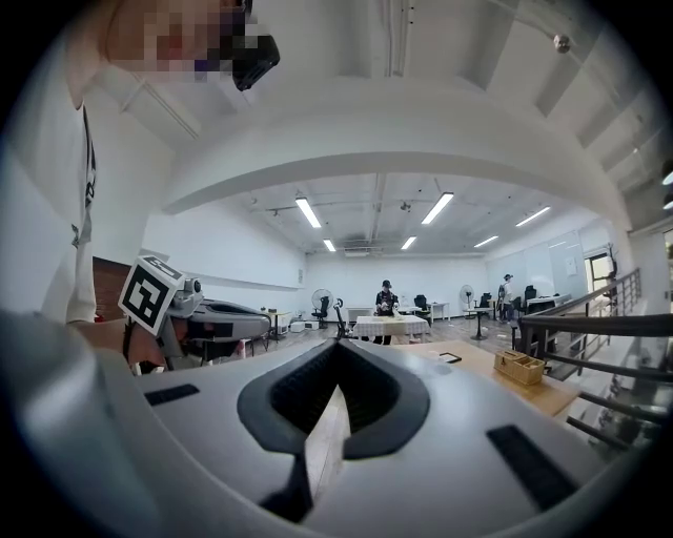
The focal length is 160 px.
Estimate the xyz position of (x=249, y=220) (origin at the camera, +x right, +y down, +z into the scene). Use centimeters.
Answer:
(-221.5, -109.9, 355.9)

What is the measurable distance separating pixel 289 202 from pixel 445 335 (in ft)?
18.539

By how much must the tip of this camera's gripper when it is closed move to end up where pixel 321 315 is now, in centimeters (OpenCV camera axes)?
(-74.2, 210.7, 634.4)

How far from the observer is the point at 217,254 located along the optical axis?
2676mm

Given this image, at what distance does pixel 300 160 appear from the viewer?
1.036m

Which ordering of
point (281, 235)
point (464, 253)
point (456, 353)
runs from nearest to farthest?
point (456, 353), point (281, 235), point (464, 253)

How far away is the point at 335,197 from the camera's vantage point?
3.697 meters

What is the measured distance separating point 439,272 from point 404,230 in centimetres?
245.6

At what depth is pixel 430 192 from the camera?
3667 mm

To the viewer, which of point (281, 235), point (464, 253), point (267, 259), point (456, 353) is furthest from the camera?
point (464, 253)

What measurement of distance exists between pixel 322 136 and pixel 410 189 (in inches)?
131.99

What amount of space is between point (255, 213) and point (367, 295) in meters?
5.077

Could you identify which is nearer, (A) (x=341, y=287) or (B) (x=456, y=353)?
(B) (x=456, y=353)

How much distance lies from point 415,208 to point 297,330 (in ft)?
17.933

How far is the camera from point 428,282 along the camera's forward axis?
6.243 m

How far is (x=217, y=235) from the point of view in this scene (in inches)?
104.38

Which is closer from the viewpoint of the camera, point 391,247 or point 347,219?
point 347,219

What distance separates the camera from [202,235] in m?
2.320

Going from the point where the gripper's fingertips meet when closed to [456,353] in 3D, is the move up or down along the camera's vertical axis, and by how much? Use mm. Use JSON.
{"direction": "down", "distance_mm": 671}

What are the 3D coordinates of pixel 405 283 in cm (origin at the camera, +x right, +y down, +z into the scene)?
(279.2, 79.4, 637.6)

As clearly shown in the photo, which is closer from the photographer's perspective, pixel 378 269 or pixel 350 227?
pixel 350 227

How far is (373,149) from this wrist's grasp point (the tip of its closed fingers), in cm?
124.1

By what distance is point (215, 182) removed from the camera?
1.155 metres

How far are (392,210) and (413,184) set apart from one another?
1.166 metres

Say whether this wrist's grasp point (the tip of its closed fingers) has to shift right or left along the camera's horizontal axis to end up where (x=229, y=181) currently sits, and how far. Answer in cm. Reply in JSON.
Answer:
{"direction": "left", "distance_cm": 97.1}

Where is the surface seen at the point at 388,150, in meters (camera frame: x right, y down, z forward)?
(0.346, -0.797, 0.947)

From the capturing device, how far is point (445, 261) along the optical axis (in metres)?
6.206
